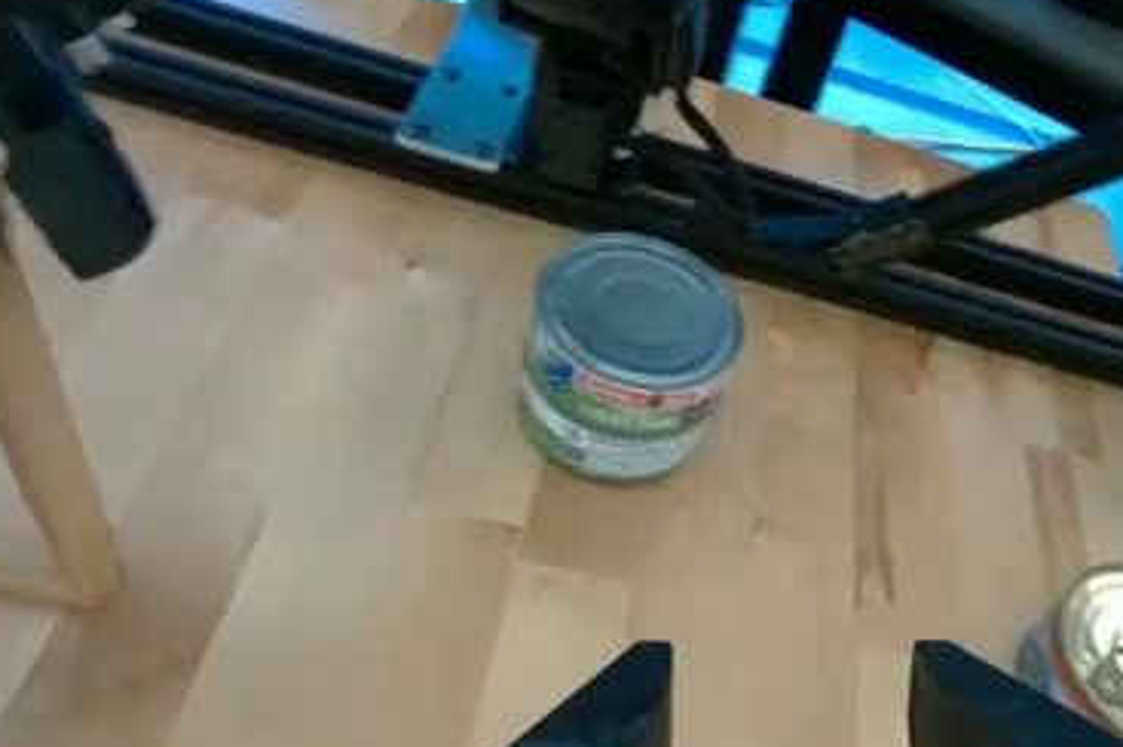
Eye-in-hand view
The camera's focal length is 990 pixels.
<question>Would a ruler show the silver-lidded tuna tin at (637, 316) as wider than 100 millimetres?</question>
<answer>no</answer>
